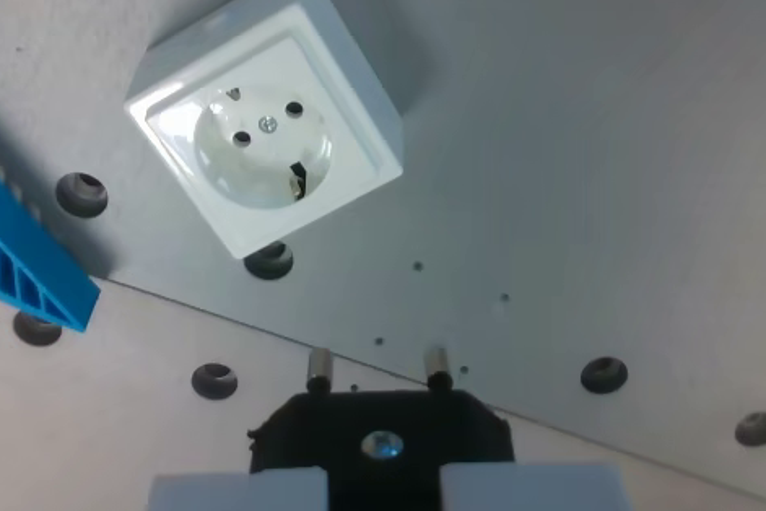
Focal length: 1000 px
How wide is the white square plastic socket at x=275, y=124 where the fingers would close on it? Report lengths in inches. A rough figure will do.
Roughly 3 in.
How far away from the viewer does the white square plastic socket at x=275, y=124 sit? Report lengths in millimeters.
About 302 mm.
